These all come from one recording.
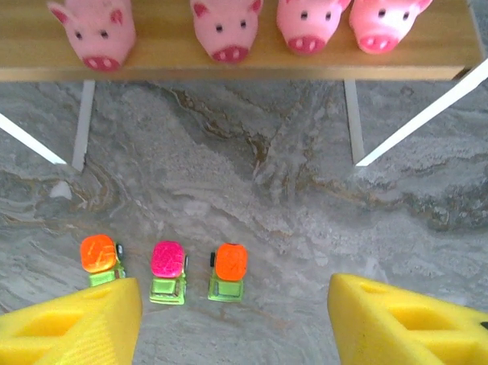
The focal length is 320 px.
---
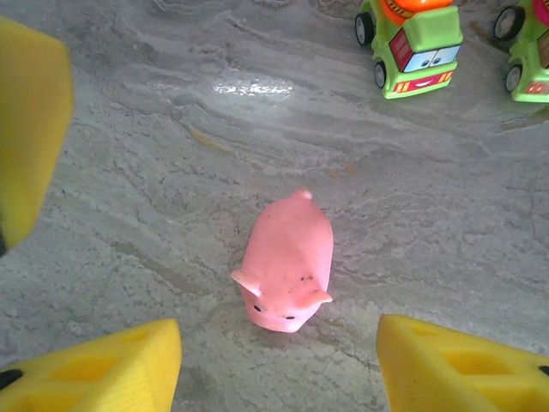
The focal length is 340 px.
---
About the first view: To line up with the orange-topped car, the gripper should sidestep left.
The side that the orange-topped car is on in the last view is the right.
